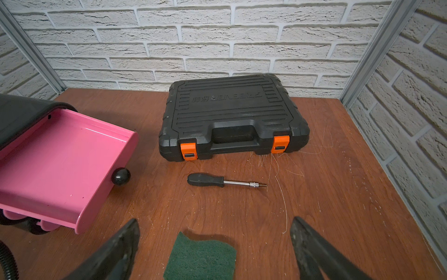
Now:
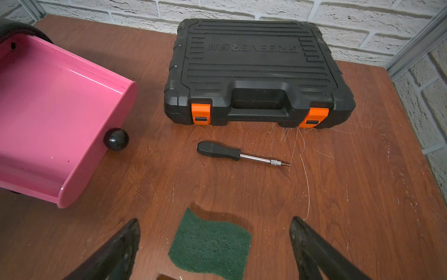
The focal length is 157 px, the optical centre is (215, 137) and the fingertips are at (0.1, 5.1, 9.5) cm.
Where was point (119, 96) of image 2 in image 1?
[123, 144]
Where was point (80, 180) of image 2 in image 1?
[92, 212]
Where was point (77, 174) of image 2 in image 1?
[90, 205]
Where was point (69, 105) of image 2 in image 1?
[85, 154]
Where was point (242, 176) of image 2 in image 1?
[227, 200]
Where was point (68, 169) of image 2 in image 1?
[83, 203]
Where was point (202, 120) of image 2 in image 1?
[190, 156]
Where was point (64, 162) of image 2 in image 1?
[79, 198]
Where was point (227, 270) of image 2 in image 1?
out of view
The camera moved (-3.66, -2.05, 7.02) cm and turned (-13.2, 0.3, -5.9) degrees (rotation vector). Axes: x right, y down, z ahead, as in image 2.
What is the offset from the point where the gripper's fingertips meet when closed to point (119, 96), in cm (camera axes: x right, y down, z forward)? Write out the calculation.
Match in image 1: (123, 144)
Lens distortion: small
Corrected for the turn = (123, 144) rotated by (13.2, -0.3, 5.9) degrees = (121, 98)
Shift in x = 121 - 119 = 2 px, too small to triangulate
Depth ≈ 25.2 cm
Right of the camera ≈ -15.5 cm
Down from the camera ≈ -6.1 cm
Offset = (right, down, depth) - fingertips = (-15.5, -6.1, 25.2) - (0.1, 5.1, 9.5) = (-15.6, -11.2, 15.7) cm
Would closing now pinch that exact spot? no
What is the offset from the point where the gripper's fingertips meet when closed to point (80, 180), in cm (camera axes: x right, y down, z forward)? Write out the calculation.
Match in image 1: (92, 212)
Lens distortion: small, but non-square pixels can throw off triangulation
Depth ≈ 19.9 cm
Right of the camera ≈ -17.2 cm
Down from the camera ≈ 5.1 cm
Offset = (right, down, depth) - fingertips = (-17.2, 5.1, 19.9) - (0.1, 5.1, 9.5) = (-17.3, 0.0, 10.4) cm
Would closing now pinch that exact spot? no
